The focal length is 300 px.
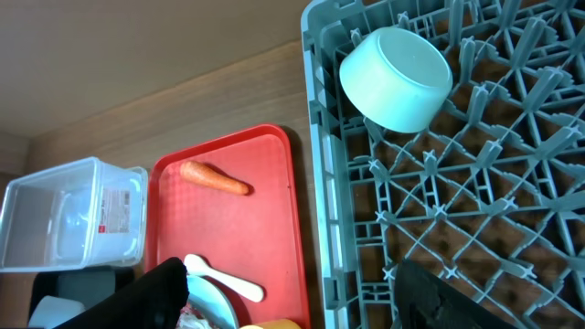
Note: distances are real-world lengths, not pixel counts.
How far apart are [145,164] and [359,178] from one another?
1.423 feet

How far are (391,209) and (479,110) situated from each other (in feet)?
0.463

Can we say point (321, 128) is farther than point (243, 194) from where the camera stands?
No

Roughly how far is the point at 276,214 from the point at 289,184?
4.8cm

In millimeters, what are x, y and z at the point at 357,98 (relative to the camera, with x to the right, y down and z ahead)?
(69, -66, 298)

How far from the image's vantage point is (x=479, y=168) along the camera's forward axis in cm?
31.8

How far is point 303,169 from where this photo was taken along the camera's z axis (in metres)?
0.433

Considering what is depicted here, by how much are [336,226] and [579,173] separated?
0.237 meters

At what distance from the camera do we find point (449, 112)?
35.6 cm

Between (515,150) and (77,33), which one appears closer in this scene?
(515,150)

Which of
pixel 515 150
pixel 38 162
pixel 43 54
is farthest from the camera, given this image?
pixel 38 162

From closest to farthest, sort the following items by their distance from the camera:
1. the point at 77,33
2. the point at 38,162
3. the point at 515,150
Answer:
the point at 515,150 → the point at 77,33 → the point at 38,162

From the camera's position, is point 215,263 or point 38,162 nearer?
point 215,263

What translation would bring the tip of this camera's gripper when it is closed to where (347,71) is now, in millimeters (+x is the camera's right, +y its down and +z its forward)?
(61, -130, 212)

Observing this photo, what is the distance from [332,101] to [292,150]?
99 mm

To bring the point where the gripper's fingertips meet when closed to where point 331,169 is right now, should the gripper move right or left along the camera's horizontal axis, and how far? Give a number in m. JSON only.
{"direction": "right", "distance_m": 0.047}

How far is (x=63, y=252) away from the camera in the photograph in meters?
0.651

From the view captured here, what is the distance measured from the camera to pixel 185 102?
0.580 metres

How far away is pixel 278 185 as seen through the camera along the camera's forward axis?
443 mm

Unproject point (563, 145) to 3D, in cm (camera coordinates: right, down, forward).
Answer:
(24.2, -1.6, 25.9)

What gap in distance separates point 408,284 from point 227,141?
1.440ft

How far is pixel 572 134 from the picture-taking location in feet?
0.776

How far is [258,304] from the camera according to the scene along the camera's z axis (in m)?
0.416

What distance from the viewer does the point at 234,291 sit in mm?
436

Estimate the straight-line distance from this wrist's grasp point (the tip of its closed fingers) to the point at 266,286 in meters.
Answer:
0.351

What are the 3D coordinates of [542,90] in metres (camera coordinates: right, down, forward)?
(0.233, -0.067, 0.269)

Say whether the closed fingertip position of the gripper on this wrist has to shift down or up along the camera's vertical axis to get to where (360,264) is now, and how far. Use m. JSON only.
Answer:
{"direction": "down", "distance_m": 0.088}
